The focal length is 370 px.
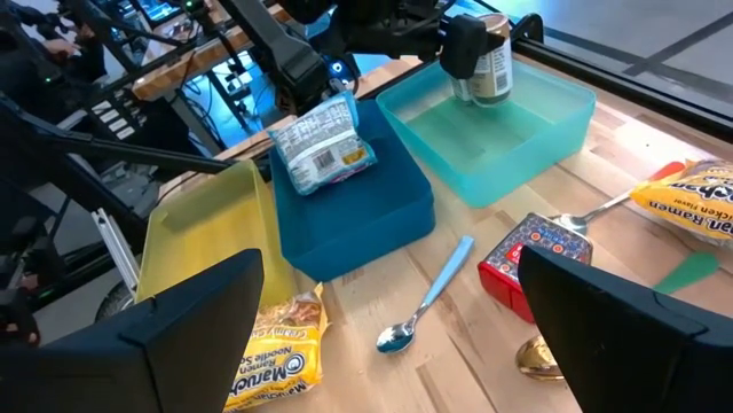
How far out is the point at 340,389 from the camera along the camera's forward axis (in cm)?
36.3

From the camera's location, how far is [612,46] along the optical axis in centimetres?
190.5

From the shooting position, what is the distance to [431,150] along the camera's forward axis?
0.485m

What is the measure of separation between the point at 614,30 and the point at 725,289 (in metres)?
2.231

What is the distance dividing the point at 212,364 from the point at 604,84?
590mm

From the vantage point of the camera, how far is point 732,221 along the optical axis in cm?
27.9

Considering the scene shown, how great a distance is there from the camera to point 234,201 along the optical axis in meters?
0.626

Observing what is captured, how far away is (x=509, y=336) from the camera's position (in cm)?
34.0

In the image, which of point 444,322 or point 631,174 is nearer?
point 444,322

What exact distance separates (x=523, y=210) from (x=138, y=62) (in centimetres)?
168.7

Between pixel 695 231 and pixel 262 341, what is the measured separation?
400 mm

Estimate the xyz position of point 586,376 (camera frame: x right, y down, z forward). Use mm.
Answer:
(52, 40, 87)

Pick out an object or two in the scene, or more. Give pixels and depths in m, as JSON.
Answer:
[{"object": "can", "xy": [488, 63], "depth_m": 0.475}]

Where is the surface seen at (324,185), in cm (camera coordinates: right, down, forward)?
(-6.1, -2.8, 56.6)

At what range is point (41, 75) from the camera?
58.34 inches

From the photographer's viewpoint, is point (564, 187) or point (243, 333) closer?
point (243, 333)

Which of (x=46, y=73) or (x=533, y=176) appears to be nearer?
(x=533, y=176)

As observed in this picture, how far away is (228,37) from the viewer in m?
1.343
